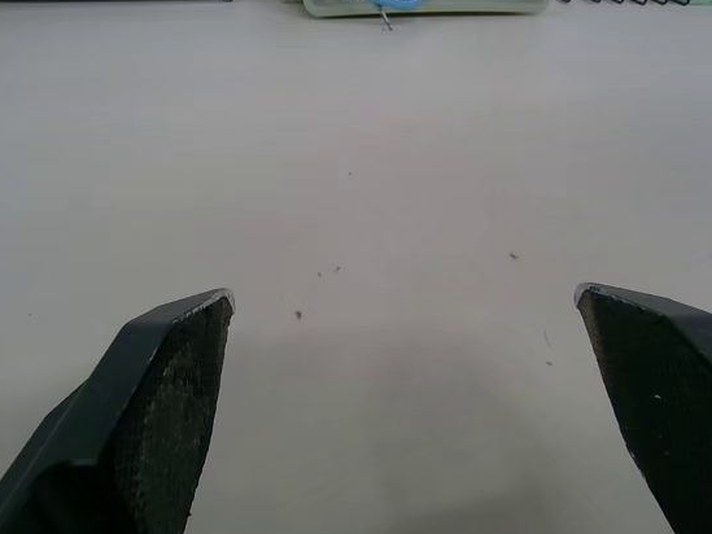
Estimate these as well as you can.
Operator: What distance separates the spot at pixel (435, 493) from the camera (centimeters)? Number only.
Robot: 11.5
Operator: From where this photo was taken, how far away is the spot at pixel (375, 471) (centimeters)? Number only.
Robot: 11.9
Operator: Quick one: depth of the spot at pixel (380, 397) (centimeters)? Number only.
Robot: 13.5
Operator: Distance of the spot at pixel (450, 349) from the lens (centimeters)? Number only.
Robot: 14.9
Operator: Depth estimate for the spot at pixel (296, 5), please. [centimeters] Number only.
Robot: 47.4
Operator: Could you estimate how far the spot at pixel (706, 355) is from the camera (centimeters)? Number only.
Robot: 6.6
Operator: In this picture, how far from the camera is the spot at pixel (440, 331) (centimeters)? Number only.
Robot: 15.5
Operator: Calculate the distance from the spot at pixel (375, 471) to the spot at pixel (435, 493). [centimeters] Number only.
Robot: 1.4
